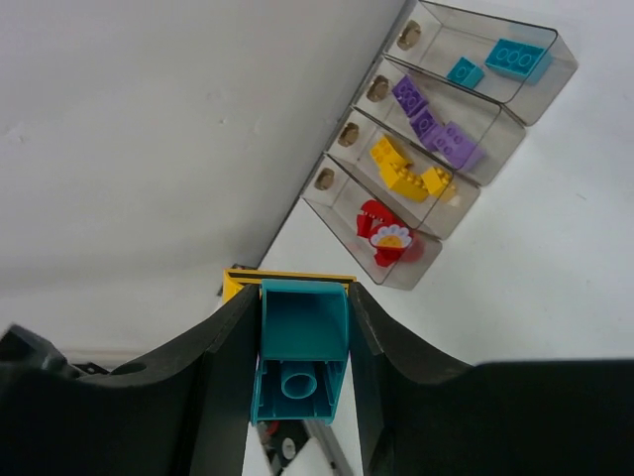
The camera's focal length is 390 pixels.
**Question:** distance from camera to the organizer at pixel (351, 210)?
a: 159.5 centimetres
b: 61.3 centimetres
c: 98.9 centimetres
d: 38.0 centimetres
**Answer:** b

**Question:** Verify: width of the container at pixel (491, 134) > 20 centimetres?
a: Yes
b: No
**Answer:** b

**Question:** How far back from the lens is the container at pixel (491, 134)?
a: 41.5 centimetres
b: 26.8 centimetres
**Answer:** a

